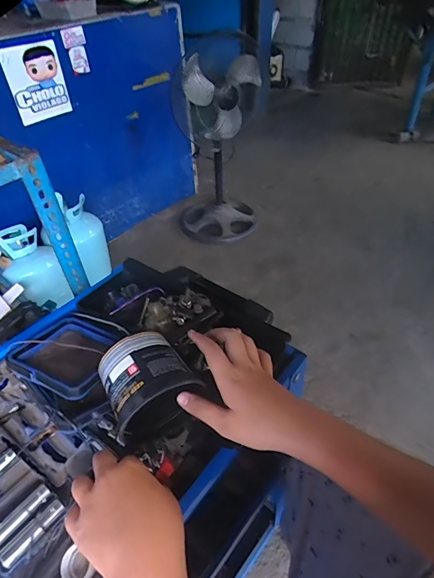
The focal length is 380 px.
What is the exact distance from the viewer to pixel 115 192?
1.732m

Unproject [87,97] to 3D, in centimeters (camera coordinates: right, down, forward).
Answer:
(-48.7, -71.9, 141.1)

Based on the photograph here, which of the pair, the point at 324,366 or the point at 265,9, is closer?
the point at 324,366

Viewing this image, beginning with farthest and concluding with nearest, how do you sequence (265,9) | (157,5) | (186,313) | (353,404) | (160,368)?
(265,9)
(157,5)
(353,404)
(186,313)
(160,368)

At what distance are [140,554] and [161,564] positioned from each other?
0.017 m

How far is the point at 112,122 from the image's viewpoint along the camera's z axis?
5.093ft

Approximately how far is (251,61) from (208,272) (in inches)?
36.42

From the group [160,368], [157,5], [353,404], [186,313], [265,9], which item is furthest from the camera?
[265,9]

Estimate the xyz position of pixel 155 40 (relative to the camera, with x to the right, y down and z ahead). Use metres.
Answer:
(-0.237, -0.963, 1.456)

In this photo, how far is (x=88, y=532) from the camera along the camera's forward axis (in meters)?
0.308

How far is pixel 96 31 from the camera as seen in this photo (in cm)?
131.4

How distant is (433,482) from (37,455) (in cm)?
41.2

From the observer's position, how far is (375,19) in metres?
2.120

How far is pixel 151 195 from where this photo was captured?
1.892 m

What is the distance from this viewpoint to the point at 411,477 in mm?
344

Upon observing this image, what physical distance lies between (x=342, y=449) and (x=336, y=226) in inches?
71.62

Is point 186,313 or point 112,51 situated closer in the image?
point 186,313

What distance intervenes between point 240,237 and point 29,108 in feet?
3.091

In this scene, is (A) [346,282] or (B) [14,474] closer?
(B) [14,474]

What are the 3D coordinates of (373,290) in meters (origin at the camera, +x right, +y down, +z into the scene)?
(0.619, 0.007, 1.483)

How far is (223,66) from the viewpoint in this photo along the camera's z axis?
1.340 m

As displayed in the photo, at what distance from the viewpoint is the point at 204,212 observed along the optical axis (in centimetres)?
188.3

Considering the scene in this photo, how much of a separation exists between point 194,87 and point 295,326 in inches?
38.51
